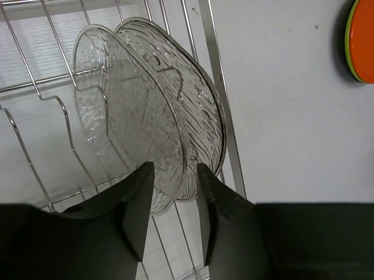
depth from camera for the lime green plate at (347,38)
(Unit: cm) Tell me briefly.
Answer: About 34.1 centimeters.
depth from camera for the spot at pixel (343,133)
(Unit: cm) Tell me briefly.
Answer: About 41.9 centimeters.
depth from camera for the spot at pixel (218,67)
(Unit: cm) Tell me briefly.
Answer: About 29.1 centimeters.
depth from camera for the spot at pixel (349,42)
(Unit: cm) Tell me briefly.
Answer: About 34.0 centimeters.
